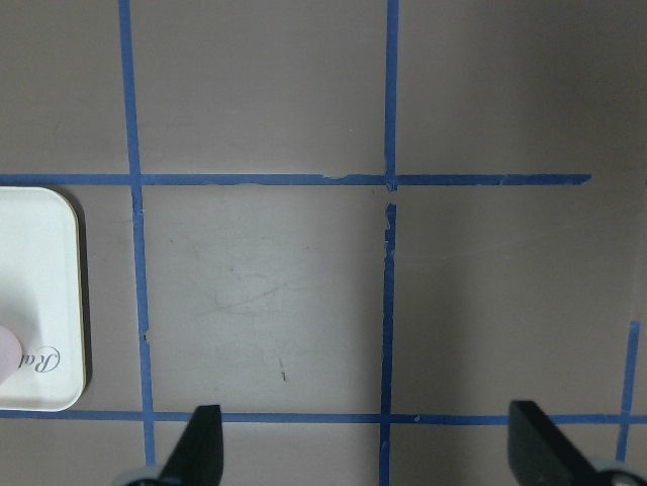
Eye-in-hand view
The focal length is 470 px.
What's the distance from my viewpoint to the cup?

45.4 cm.

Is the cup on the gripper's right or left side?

Left.

